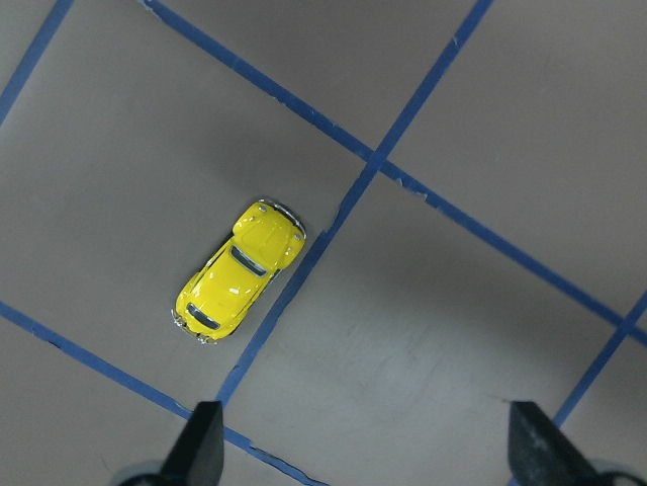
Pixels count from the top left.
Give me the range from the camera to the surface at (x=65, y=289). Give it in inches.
13.6 in
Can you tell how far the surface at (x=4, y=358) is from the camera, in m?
0.349 m
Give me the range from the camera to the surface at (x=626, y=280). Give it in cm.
36.6 cm
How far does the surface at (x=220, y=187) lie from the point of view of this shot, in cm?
34.1 cm
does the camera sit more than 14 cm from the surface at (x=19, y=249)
yep
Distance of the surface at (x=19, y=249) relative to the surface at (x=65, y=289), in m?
0.042 m
